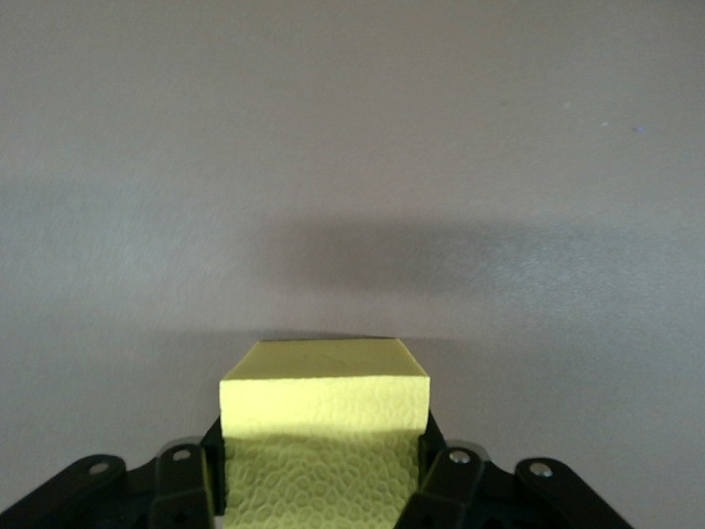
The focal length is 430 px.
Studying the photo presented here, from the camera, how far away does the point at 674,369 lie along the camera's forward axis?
0.651 feet

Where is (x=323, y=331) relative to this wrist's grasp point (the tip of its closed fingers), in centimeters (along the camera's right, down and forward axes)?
(-0.4, -3.6, 1.7)

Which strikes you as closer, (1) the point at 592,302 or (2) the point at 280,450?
(2) the point at 280,450

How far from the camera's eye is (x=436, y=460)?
0.370ft

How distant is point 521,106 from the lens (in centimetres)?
18.7

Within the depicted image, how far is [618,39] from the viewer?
19.0 centimetres

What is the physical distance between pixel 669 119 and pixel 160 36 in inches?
8.89

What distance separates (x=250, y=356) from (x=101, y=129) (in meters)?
0.11

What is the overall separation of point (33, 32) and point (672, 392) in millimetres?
317

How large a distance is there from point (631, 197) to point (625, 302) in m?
0.05

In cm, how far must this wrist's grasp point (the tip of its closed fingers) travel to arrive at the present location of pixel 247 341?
5.0

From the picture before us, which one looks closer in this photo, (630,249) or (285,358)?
(285,358)

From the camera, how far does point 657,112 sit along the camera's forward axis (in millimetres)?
193

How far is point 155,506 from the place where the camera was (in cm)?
8.6

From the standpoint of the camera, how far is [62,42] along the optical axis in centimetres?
17.0

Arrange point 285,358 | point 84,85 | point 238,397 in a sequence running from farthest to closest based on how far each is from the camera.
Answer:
point 84,85
point 285,358
point 238,397

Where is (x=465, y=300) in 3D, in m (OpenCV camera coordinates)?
(0.048, 0.014, 0.188)

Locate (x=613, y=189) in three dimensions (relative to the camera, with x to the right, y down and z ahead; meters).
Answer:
(0.117, -0.036, 0.192)

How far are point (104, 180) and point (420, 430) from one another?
0.16 m

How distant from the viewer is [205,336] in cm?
17.9

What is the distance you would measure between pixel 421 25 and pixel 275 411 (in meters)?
0.17

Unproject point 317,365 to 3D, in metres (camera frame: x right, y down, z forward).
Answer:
(-0.012, 0.030, 0.134)

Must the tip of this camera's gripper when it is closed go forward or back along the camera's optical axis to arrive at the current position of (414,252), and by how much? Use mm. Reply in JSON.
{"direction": "forward", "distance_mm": 20}

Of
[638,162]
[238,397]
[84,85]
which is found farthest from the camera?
[638,162]

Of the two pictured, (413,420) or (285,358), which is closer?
(413,420)

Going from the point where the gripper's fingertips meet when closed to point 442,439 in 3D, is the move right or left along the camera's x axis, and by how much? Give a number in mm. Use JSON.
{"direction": "right", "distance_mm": 36}

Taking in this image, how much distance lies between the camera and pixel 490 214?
0.19 meters
